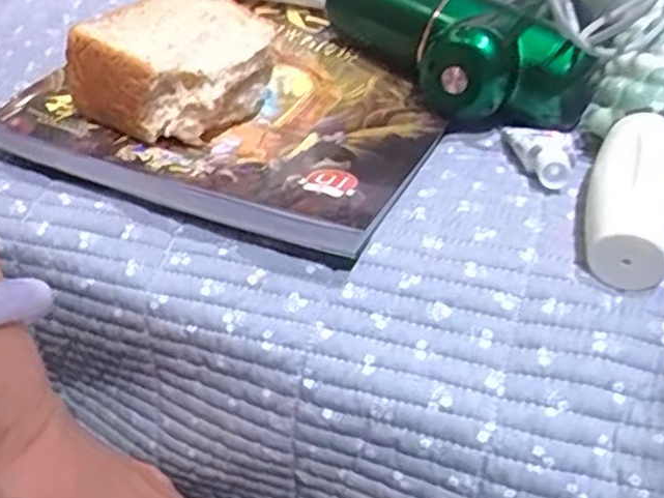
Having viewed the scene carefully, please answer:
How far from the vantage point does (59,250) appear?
279mm

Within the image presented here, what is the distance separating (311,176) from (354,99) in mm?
84

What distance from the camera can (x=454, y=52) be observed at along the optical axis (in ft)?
1.101

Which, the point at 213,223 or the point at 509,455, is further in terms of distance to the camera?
the point at 213,223

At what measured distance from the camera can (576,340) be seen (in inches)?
9.68

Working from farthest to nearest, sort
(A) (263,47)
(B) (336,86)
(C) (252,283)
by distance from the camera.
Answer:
(B) (336,86)
(A) (263,47)
(C) (252,283)

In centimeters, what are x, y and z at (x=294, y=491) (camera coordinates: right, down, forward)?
(-1.5, 9.3, 28.9)

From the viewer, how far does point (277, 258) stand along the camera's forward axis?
0.270m

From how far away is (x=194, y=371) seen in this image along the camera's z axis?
27.7 cm

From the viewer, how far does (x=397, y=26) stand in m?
0.359

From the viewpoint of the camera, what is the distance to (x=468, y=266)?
263 millimetres

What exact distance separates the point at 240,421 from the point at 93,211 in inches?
3.91

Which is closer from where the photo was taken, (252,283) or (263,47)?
(252,283)

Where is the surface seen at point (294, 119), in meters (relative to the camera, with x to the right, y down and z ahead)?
(-0.017, -0.058, 0.324)

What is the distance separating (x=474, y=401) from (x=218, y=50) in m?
0.164

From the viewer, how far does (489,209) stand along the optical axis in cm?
28.3

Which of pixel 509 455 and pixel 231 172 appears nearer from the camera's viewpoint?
pixel 509 455

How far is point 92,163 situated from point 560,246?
0.176 metres

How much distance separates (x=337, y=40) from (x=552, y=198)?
0.154 meters

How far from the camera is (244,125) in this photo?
312 millimetres

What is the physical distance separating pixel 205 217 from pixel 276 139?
0.054m

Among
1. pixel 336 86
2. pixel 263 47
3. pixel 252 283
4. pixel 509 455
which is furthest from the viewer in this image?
pixel 336 86

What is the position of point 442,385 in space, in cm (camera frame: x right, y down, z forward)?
(3.5, 4.4, 24.5)
